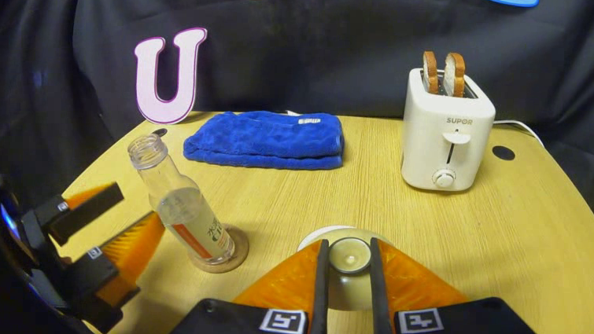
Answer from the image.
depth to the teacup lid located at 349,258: 0.133m.
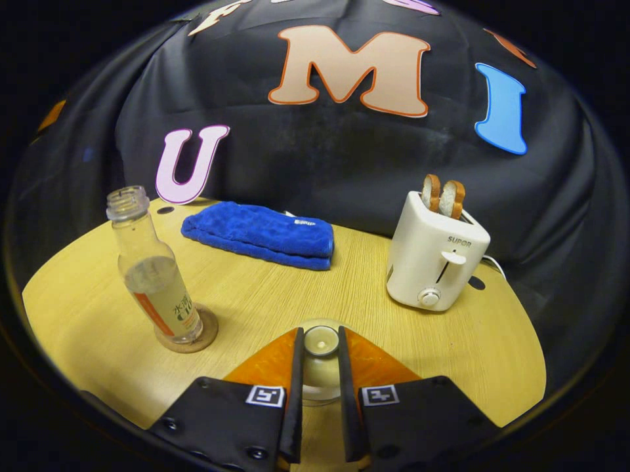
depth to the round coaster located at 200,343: 0.195m.
